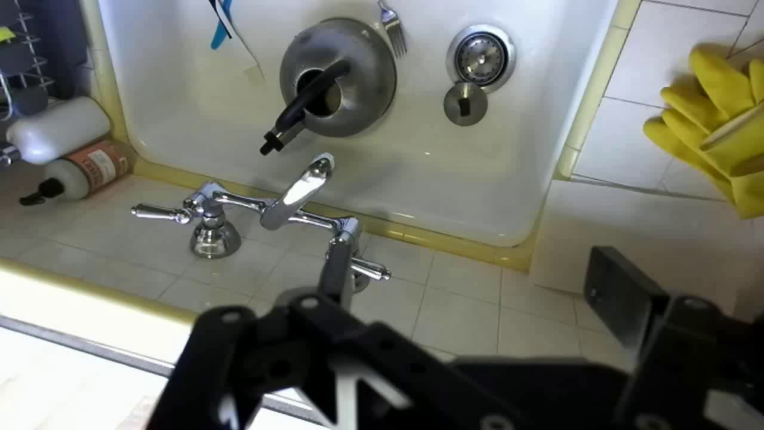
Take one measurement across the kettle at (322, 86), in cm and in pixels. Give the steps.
True size ≈ 17.8 cm
Edge pixels: (309, 28), (334, 136)
Size in pixels = √((334 - 309)² + (136 - 28)²) = 111 px
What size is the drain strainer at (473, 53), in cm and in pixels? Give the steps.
True size ≈ 10.9 cm
Edge pixels: (450, 46), (514, 67)
Size in pixels = √((514 - 450)² + (67 - 46)²) = 67 px
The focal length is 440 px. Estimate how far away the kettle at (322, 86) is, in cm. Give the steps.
Distance = focal length × true size / size in pixels = 440 × 17.8 / 111 = 70.6 cm
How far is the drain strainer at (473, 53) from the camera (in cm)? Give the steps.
Distance = focal length × true size / size in pixels = 440 × 10.9 / 67 = 71.6 cm
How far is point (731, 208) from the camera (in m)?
0.581
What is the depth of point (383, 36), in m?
0.734
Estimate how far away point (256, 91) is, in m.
0.843
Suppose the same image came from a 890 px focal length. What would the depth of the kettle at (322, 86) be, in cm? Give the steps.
Distance = focal length × true size / size in pixels = 890 × 17.8 / 111 = 142.7 cm
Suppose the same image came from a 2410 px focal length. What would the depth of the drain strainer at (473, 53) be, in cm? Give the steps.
Distance = focal length × true size / size in pixels = 2410 × 10.9 / 67 = 392.1 cm
